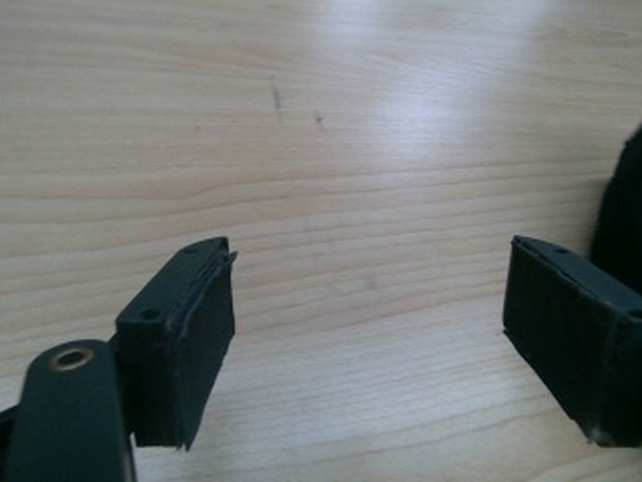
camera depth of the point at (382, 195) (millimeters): 208
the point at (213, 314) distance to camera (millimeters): 86
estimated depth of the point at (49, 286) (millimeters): 153
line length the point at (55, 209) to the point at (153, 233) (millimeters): 40
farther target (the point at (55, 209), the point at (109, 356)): point at (55, 209)
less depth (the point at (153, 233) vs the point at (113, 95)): point at (153, 233)
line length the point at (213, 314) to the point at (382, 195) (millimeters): 137
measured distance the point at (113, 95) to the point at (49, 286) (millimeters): 110
